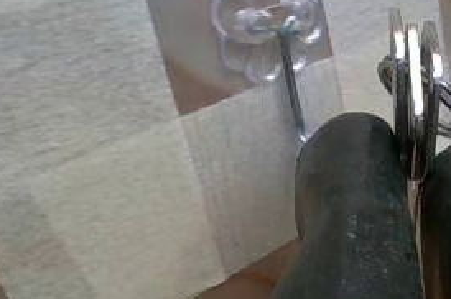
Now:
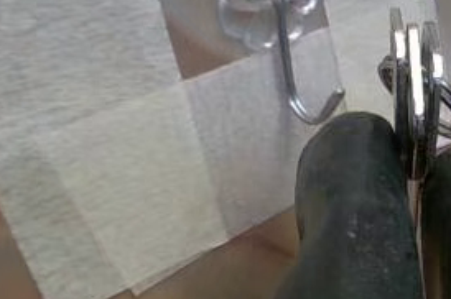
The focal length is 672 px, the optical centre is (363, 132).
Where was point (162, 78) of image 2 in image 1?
[158, 114]
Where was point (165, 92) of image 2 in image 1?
[162, 129]
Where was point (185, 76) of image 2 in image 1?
[182, 112]
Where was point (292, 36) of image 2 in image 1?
[296, 67]
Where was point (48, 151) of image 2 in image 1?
[38, 194]
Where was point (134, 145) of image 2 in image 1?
[129, 184]
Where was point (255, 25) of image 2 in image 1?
[257, 57]
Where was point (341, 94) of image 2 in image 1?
hidden
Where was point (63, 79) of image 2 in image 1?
[54, 119]
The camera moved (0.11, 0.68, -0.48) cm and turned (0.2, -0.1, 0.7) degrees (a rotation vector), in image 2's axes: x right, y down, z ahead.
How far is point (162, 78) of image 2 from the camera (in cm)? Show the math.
Same point in image 1: (158, 114)
Lens distortion: small
Without the rotation = (158, 114) rotated by (-0.2, 0.1, -0.7) degrees = (159, 119)
Disparity in y = 119 − 78 = 41 px
Pixels from centre = 119 − 132 = -13 px
Depth = (focal length × move down − pixels from centre × move ahead) ÷ disparity = (672 × 0.68 − (-13) × (-0.48)) ÷ 41 = (456.96 − 6.24) ÷ 41 = 450.72 ÷ 41 = 11.0 cm
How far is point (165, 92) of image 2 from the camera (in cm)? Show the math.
Same point in image 1: (162, 129)
Lens distortion: small
Without the rotation = (162, 129) rotated by (-0.2, 0.1, -0.7) degrees = (163, 134)
Disparity in y = 134 − 92 = 42 px
Pixels from centre = 134 − 132 = 2 px
Depth = (focal length × move down − pixels from centre × move ahead) ÷ disparity = (672 × 0.68 − 2 × (-0.48)) ÷ 42 = (456.96 − (-0.96)) ÷ 42 = 457.92 ÷ 42 = 10.9 cm
